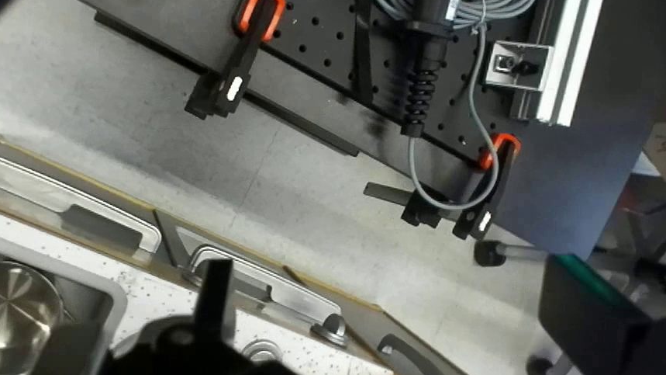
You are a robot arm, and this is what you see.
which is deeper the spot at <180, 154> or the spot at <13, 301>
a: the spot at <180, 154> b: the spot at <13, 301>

a

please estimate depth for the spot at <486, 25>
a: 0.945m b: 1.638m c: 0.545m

c

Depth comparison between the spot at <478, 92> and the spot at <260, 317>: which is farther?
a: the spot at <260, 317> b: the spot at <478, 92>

a

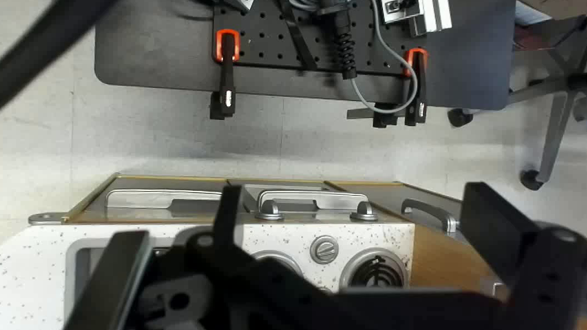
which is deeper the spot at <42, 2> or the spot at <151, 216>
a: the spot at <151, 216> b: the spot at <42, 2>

b

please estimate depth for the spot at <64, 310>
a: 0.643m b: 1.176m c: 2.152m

a

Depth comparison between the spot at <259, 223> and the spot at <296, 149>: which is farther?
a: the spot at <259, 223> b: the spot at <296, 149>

b

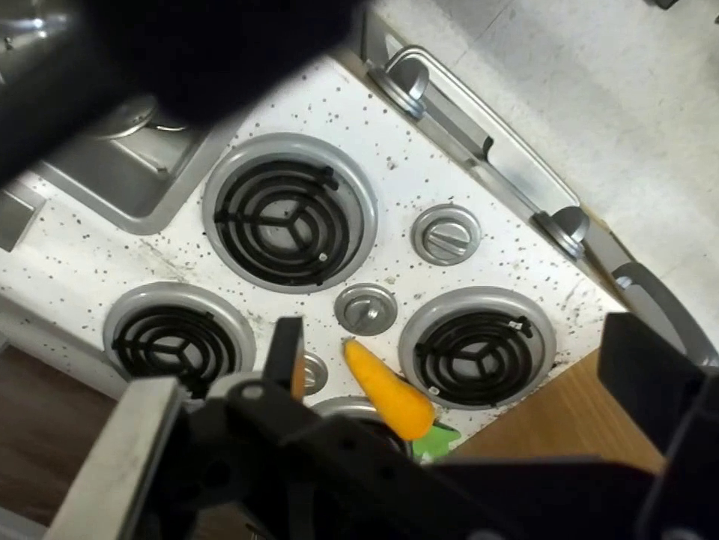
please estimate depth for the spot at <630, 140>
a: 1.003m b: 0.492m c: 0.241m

a

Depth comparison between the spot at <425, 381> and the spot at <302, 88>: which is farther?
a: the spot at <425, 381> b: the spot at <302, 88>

a

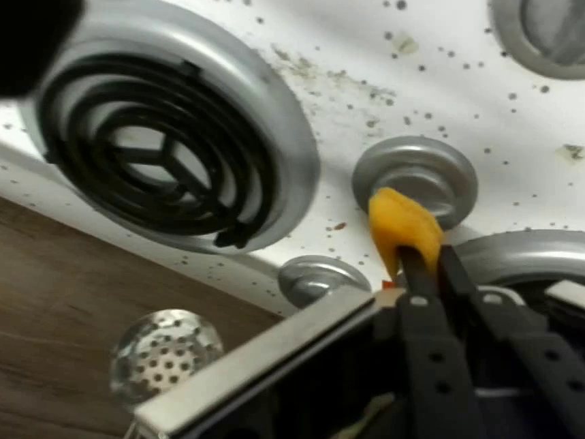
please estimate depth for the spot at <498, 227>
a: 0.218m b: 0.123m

a

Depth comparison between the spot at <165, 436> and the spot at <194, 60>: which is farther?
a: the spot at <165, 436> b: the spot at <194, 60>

b

